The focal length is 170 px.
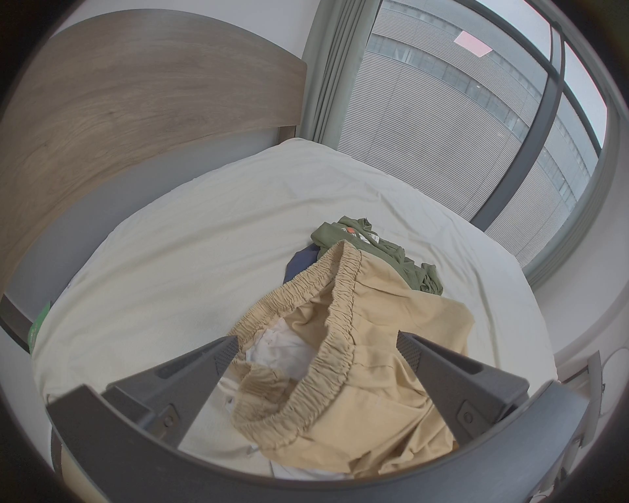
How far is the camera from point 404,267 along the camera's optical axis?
11.83 inches

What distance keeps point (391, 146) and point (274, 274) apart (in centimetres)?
133.6

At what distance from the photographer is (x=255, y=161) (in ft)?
1.865

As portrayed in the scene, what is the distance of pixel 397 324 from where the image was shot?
199 millimetres

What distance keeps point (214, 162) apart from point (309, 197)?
0.432 meters

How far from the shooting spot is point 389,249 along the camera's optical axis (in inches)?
12.52

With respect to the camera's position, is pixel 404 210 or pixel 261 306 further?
pixel 404 210

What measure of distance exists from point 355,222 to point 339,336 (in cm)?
29.3

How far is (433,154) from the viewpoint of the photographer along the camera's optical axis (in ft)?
3.293

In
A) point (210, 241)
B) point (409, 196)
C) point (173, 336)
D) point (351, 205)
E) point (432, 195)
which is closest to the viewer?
point (173, 336)

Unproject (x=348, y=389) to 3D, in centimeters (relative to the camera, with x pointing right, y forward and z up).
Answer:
(2.5, 10.2, -10.1)

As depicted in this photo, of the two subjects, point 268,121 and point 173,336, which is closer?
point 173,336

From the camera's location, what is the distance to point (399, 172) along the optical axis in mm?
1193

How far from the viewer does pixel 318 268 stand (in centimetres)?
23.7

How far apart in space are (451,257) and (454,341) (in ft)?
1.454

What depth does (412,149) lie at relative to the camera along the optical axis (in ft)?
3.429

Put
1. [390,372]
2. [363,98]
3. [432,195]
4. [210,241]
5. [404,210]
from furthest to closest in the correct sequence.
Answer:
1. [432,195]
2. [363,98]
3. [404,210]
4. [210,241]
5. [390,372]

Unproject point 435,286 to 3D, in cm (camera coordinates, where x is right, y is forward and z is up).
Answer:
(29.0, 34.7, -8.2)

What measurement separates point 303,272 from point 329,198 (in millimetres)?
335

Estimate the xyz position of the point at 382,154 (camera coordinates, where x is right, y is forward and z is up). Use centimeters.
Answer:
(53.0, 115.7, 75.8)

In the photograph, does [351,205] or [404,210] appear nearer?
[351,205]

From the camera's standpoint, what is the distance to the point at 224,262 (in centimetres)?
27.0

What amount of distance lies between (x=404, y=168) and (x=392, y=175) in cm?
11.0
